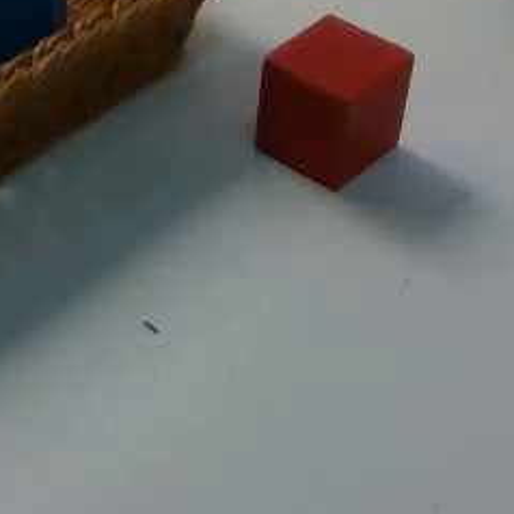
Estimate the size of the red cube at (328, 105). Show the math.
True span: about 6.9 cm
Edges: (298, 171), (364, 30)
Span in the image = sqrt((364 - 298)^2 + (171 - 30)^2) = 156 px
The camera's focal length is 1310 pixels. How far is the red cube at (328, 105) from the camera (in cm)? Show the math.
Distance = focal length * true span / span in the image = 1310 * 6.9 / 156 = 57.9 cm
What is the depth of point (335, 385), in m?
0.53
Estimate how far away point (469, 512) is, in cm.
48.3
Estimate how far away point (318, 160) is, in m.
0.60
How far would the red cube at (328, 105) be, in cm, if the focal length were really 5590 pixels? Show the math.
Distance = focal length * true span / span in the image = 5590 * 6.9 / 156 = 247.2 cm
